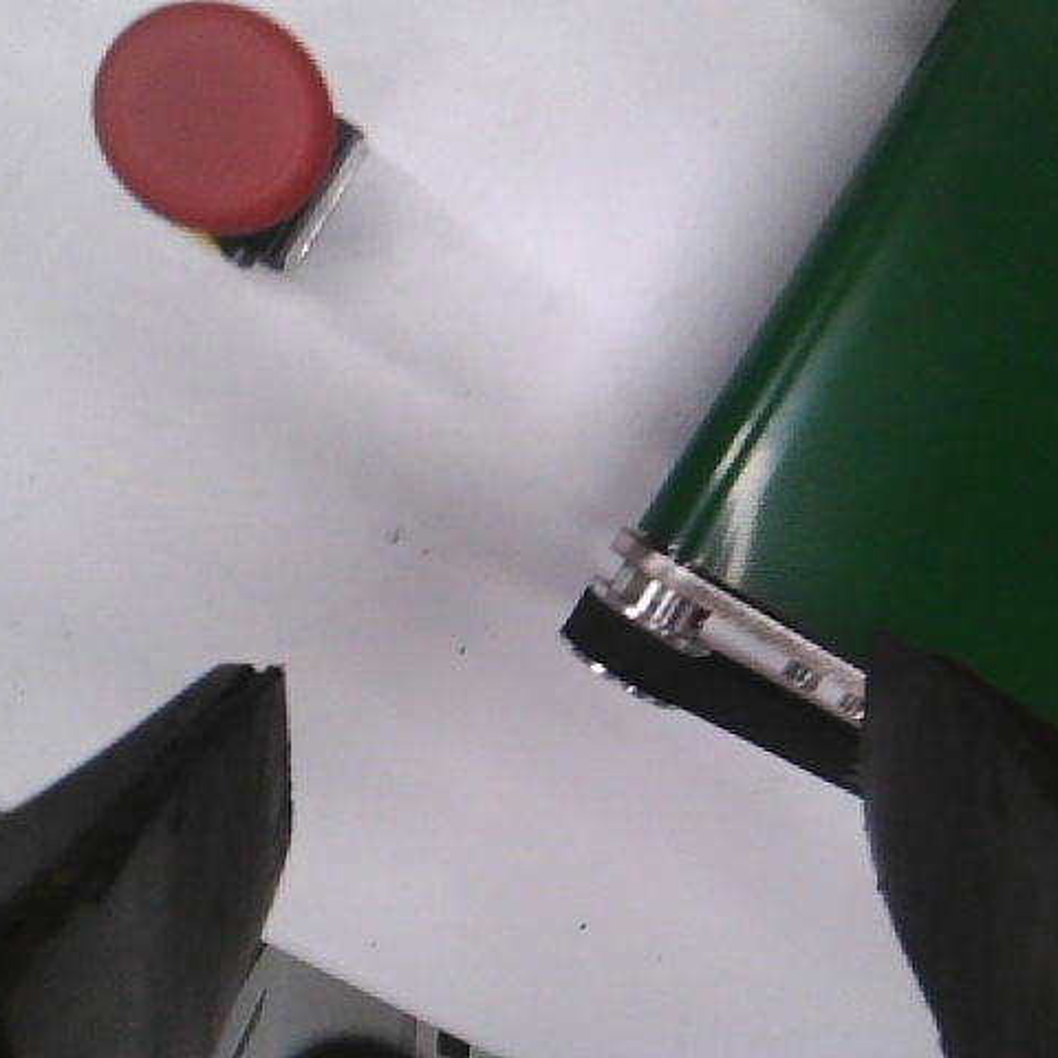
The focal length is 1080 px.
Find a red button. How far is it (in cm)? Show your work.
Position in the image: (212, 109)
Edge pixels: (95, 119), (333, 119)
Apparent span = 333 - 95 = 238 px
True span ≈ 3.7 cm
Depth = focal length · true span / apparent span = 1080 · 3.7 / 238 = 16.8 cm
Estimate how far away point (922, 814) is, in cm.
10.9
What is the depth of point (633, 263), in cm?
26.3
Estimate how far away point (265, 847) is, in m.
0.110
